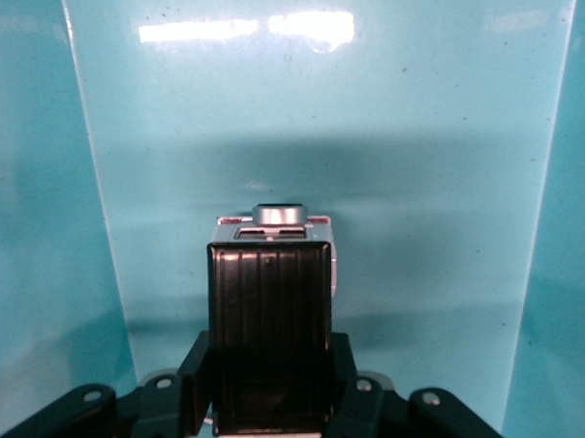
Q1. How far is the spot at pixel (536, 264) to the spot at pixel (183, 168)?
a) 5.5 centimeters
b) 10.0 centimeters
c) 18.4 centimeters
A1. c

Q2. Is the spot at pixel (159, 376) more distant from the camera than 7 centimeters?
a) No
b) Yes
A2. b

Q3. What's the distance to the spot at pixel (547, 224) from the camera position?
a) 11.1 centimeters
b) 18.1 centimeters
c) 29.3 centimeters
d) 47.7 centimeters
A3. b

